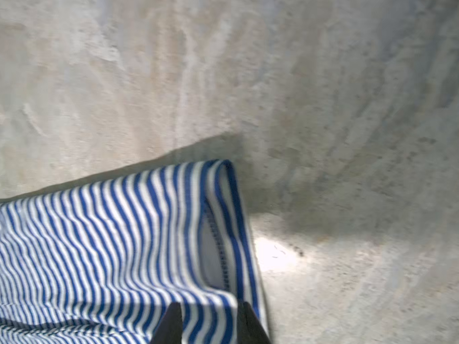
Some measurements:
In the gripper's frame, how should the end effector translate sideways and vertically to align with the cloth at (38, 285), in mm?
left by 146 mm, down by 76 mm

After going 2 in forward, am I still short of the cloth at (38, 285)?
yes

